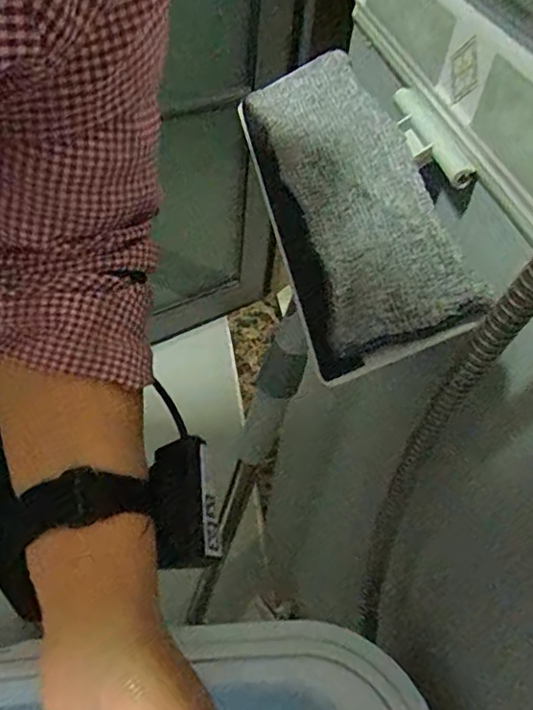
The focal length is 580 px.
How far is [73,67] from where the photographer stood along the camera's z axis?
232mm

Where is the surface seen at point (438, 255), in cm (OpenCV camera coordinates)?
(7.7, -4.4, 26.2)

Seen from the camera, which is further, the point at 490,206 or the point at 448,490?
the point at 448,490

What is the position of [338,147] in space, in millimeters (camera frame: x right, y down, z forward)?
(43, -123, 348)

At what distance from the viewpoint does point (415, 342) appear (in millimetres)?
245

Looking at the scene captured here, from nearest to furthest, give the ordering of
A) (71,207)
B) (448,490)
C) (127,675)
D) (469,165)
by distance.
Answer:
(127,675) → (71,207) → (469,165) → (448,490)

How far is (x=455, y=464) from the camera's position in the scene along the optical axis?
348 millimetres

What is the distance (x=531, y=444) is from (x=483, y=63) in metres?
0.191

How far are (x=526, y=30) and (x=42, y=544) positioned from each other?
12.64 inches

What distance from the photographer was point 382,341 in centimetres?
25.6

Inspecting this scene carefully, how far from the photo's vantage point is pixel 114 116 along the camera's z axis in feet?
0.851

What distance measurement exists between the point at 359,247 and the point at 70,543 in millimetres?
201

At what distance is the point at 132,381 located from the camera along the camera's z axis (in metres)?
0.313

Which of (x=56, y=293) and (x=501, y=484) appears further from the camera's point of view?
(x=501, y=484)

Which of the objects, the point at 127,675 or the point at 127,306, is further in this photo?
the point at 127,306

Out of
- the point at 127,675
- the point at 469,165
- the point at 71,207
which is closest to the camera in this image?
the point at 127,675

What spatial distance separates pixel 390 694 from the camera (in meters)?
0.339

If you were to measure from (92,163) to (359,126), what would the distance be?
164mm

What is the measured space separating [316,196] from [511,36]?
11.6cm

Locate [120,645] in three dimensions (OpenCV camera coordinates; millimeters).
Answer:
(-64, 127, 255)

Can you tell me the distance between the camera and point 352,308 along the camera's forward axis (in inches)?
10.62

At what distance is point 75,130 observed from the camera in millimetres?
253

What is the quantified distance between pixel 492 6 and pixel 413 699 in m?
0.369
